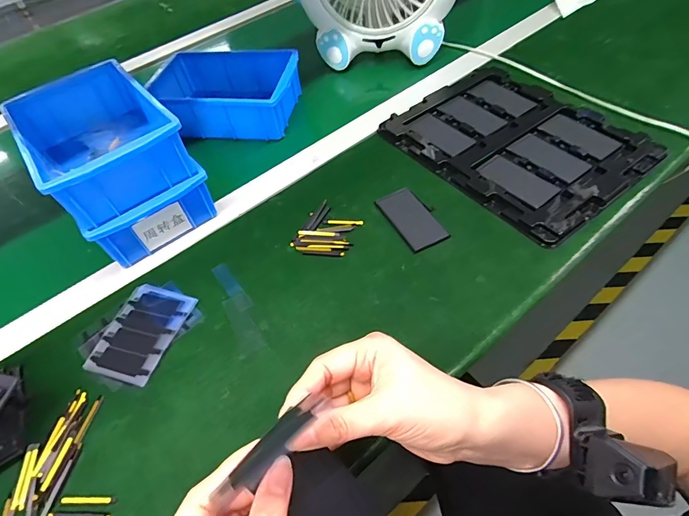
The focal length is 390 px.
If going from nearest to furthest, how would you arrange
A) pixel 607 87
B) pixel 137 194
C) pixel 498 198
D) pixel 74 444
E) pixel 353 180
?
pixel 74 444 → pixel 137 194 → pixel 498 198 → pixel 353 180 → pixel 607 87

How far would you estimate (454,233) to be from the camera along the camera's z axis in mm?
428

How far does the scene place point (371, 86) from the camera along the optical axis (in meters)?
0.728

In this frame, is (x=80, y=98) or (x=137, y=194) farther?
(x=80, y=98)

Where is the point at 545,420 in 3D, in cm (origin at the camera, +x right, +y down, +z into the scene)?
(12.6, 10.2, 24.4)

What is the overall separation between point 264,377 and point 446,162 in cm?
33.7

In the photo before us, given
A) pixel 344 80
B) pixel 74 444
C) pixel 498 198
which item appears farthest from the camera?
pixel 344 80

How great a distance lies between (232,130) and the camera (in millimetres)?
567

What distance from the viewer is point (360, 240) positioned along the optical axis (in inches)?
17.13

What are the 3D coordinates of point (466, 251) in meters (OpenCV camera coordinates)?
(0.127, -0.006, 0.411)

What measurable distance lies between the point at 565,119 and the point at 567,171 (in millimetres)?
124

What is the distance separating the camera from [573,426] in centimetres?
24.9

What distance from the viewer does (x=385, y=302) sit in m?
0.383

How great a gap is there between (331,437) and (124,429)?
22.2 centimetres

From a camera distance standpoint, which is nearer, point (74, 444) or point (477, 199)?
point (74, 444)

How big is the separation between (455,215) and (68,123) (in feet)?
1.593

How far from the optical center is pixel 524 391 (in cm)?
25.6

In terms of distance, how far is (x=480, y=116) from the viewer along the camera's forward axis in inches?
22.28

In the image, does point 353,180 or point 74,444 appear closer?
point 74,444

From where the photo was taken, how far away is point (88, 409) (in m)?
0.343

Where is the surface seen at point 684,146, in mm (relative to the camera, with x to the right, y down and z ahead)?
(445, -146, 524)

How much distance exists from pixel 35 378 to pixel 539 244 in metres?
0.519

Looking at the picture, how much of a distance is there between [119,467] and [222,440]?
0.084m
